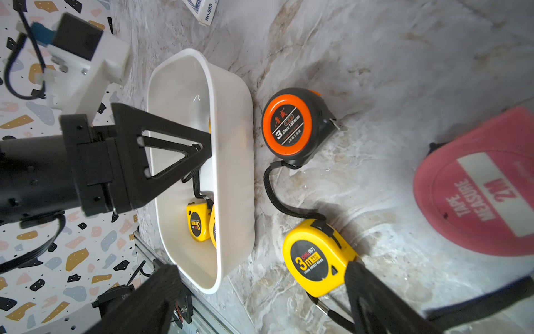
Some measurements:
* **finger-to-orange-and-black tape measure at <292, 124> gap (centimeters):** 9.7
